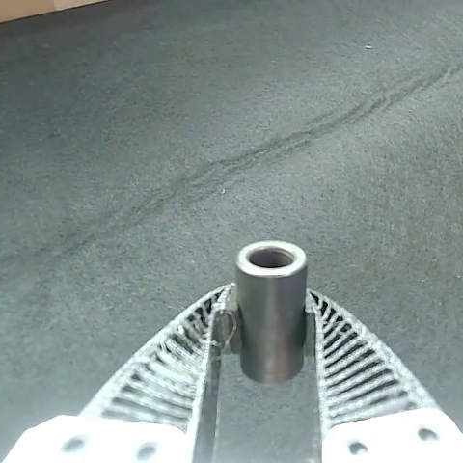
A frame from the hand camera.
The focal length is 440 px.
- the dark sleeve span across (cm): 1.8
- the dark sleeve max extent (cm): 4.1
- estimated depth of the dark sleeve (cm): 11.8
